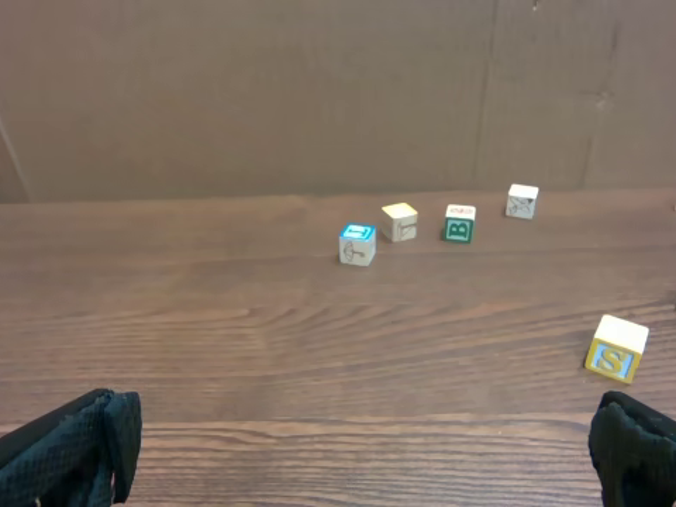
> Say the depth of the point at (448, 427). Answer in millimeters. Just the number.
290
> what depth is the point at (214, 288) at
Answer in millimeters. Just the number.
439
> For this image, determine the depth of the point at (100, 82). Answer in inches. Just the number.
23.9
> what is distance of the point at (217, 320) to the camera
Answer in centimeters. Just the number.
39.5
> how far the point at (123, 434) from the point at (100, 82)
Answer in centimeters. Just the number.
63.5
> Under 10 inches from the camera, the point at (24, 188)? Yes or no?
No.
